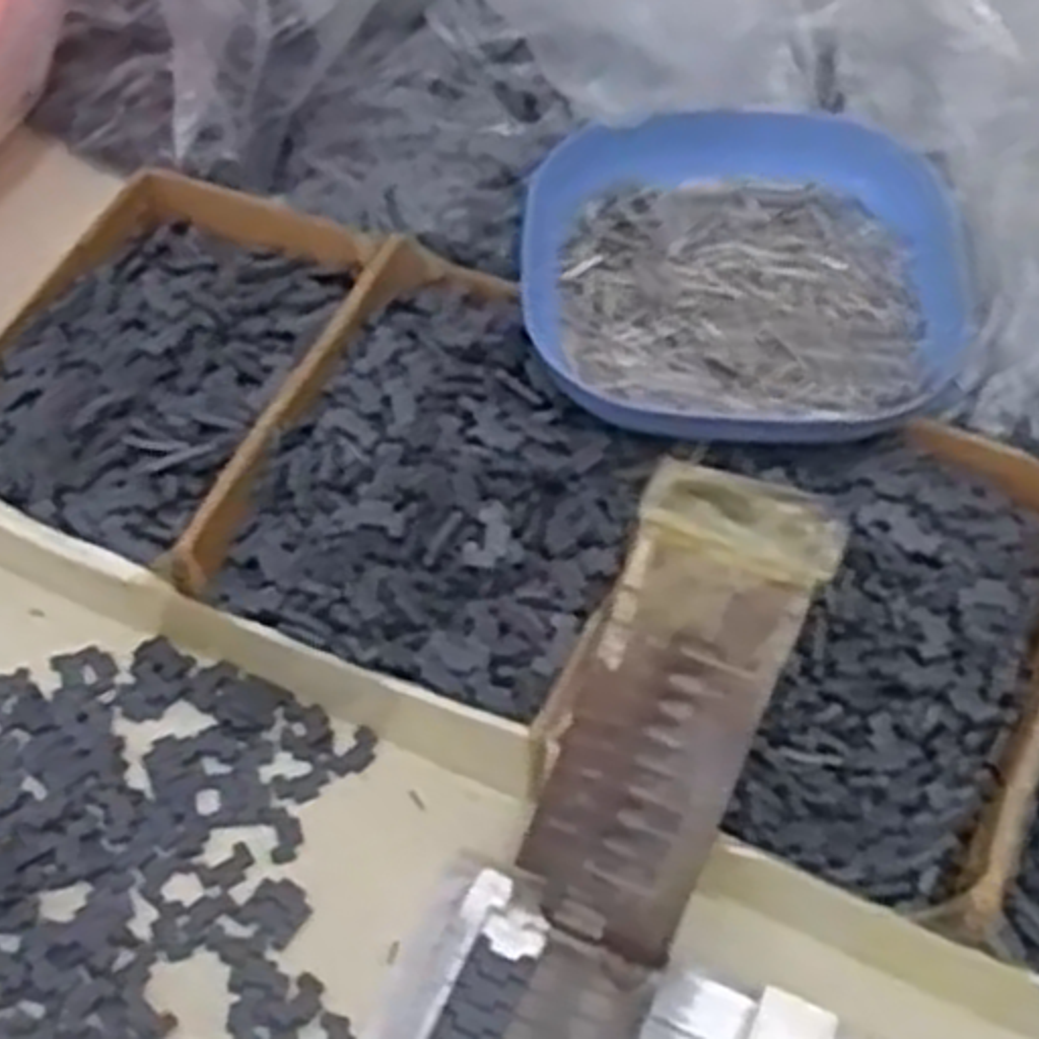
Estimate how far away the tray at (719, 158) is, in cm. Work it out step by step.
Edge pixels: (519, 276), (971, 276)
Physical span: about 15.5 cm
Span in pixels = 971 - 519 = 452 px
Focal length: about 1520 px
Depth = focal length * physical span / span in pixels = 1520 * 15.5 / 452 = 52.1 cm
